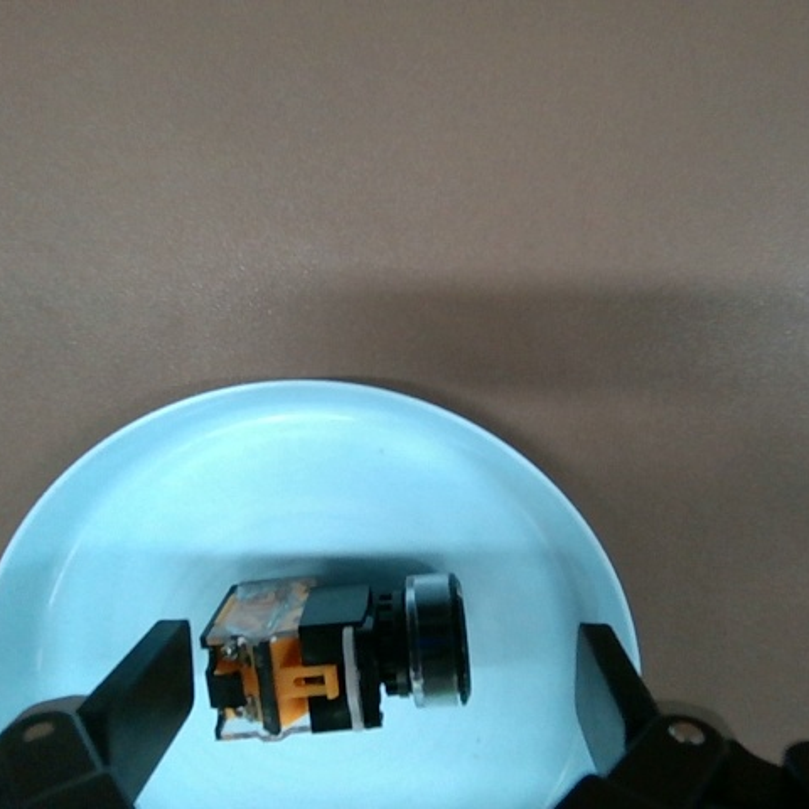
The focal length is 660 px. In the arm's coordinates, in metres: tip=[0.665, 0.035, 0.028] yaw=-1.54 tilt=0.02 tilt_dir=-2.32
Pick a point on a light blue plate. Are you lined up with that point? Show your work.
Light blue plate: pixel (272, 479)
Spot straight below the gripper: (384, 656)
Offset right in the picture: about -0.032 m
Offset up in the picture: about 0.042 m
Picture right, in the arm's axes = (cos(yaw), sin(yaw)) = (cos(-1.54), sin(-1.54)) = (0.031, -1.000)
Picture up, in the arm's axes = (-sin(yaw), cos(yaw)) = (1.000, 0.031)
Move = offset right * picture right + offset up * picture up = -0.032 * (0.031, -1.000) + 0.042 * (1.000, 0.031) = (0.041, 0.033) m
New position = tip + move = (0.665, 0.035) + (0.041, 0.033) = (0.706, 0.068) m
Distance to move = sqrt(0.041^2 + 0.033^2) = 0.053 m
Lined up (within 0.02 m)? 0.053 >= 0.02, so no
